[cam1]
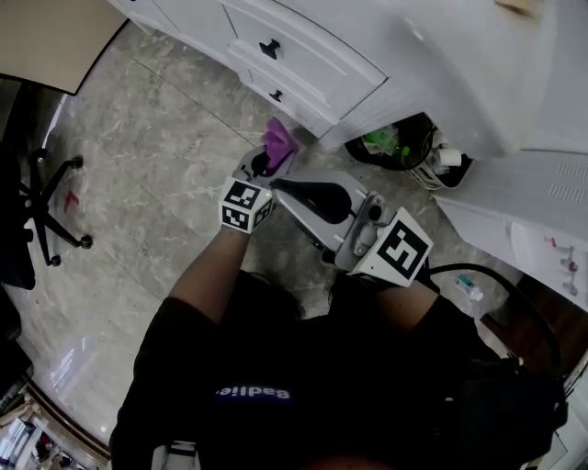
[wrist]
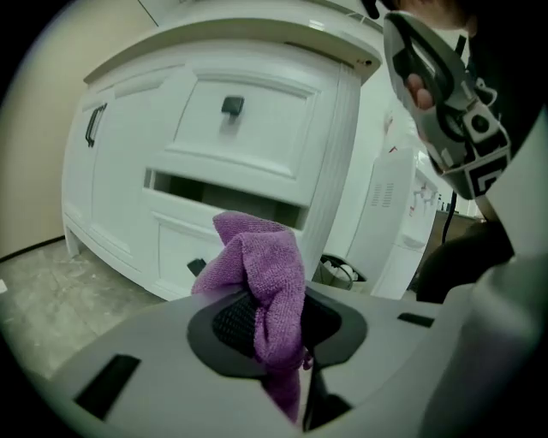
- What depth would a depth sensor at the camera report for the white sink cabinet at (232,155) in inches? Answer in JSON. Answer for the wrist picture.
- {"answer_in": 6.7}
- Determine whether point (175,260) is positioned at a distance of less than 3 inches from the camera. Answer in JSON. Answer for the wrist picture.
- {"answer": false}
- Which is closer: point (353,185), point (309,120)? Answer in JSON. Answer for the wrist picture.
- {"answer": "point (309,120)"}
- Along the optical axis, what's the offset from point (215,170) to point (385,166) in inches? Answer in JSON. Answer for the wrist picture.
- {"answer_in": 14.8}
